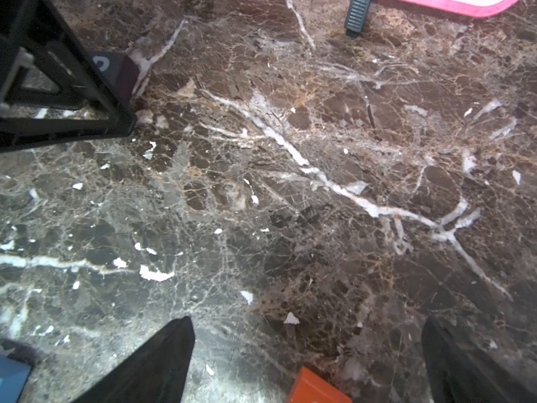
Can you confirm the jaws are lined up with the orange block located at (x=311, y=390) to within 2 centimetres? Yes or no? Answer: No
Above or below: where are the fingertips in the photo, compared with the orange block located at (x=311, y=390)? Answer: Above
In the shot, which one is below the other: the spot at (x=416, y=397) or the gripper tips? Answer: The spot at (x=416, y=397)
